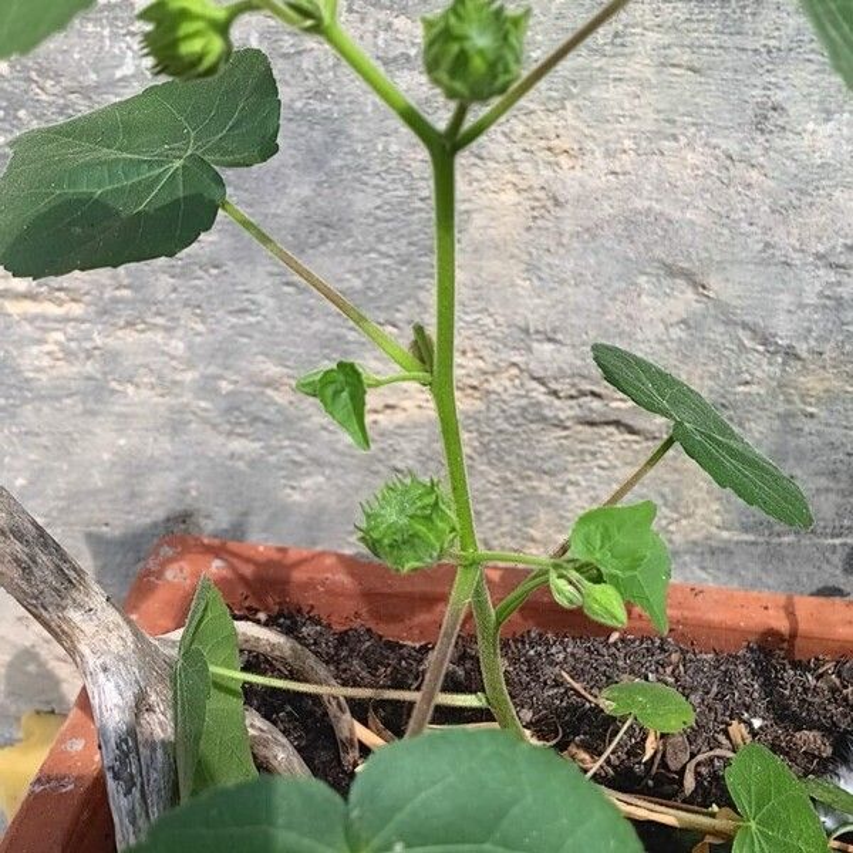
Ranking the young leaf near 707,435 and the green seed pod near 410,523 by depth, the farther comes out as the young leaf.
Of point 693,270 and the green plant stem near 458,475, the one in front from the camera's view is the green plant stem near 458,475.
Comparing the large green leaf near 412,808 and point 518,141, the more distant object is point 518,141.
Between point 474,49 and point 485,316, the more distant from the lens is point 485,316.
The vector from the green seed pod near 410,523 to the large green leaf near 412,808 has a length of 61 millimetres.
